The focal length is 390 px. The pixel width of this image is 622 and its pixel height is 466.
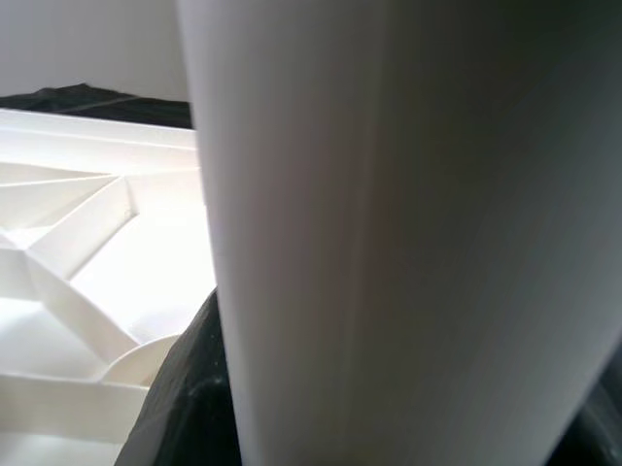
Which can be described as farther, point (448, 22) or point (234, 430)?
point (234, 430)

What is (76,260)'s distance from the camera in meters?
0.25

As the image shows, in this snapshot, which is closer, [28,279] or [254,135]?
[254,135]

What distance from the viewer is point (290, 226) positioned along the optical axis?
0.173 ft

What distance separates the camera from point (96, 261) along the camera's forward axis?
0.26 m

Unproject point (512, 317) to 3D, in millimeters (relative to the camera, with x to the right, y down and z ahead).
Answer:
(26, 12, 51)

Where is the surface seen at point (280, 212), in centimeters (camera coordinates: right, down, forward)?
(-0.4, -0.2, 5.3)

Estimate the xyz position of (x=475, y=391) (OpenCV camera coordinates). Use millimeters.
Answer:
(24, 24, 57)

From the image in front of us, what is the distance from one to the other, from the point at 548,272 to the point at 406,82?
30 millimetres

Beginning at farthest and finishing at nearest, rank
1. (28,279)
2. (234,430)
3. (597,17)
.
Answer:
(28,279), (234,430), (597,17)

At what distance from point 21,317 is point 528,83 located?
0.26m

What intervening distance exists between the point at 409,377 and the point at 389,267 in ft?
0.06

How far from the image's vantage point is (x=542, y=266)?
0.161 ft

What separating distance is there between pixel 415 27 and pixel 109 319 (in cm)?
20.1

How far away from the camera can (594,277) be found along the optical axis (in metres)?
0.05

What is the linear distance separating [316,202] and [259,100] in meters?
0.01

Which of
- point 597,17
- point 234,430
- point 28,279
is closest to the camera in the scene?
point 597,17

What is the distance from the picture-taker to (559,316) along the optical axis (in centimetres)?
5.3

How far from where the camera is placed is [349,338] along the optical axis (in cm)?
5.4

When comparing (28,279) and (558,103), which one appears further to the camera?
(28,279)

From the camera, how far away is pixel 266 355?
0.201ft

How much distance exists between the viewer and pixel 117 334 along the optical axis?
0.19 meters
